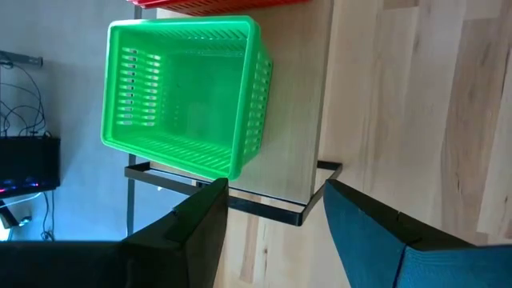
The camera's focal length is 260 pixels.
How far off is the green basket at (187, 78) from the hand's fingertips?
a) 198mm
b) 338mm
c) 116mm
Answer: a
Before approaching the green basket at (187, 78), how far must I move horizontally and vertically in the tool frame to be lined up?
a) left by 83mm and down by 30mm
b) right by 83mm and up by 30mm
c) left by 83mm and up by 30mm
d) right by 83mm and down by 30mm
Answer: c
